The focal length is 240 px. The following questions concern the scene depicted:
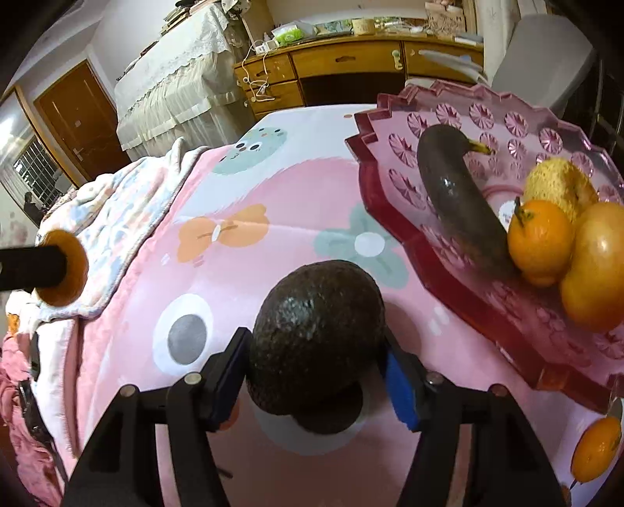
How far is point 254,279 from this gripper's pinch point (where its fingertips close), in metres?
0.07

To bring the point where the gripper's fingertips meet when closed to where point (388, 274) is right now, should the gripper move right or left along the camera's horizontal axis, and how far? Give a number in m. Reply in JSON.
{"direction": "right", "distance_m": 0.047}

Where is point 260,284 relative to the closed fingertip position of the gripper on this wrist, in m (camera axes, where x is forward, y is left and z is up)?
(0.038, 0.039, 0.025)

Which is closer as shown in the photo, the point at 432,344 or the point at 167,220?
the point at 432,344

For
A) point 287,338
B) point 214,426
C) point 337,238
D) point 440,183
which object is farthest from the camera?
point 337,238

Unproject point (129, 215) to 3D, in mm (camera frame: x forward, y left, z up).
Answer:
(576, 581, 170)

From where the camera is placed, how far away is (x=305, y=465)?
3.84 inches

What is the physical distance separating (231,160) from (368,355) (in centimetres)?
29.6

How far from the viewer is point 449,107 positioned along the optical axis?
0.16 metres

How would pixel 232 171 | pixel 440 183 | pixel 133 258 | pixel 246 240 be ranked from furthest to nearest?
pixel 133 258
pixel 232 171
pixel 246 240
pixel 440 183

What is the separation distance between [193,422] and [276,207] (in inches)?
7.22

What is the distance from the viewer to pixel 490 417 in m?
0.05

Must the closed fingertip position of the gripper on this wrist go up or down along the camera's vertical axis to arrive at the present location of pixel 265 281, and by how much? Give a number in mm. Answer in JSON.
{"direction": "up", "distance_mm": 27}

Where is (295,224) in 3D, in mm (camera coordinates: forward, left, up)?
(189, 15, 36)

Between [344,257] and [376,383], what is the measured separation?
85mm

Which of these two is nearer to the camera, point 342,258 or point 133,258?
point 342,258

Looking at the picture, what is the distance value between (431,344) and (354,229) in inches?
3.81

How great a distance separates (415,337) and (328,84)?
1397mm

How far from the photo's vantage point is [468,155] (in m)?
0.16

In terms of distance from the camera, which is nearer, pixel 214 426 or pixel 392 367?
pixel 214 426

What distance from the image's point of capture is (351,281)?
3.80 inches

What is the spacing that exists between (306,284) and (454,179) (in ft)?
0.32

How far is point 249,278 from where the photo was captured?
17.3cm

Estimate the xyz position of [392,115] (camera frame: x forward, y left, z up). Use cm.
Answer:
(14.3, -5.9, 11.4)

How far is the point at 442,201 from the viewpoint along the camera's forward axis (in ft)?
0.37

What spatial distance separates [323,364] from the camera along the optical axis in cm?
8.4

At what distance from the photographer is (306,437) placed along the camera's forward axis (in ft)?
0.35
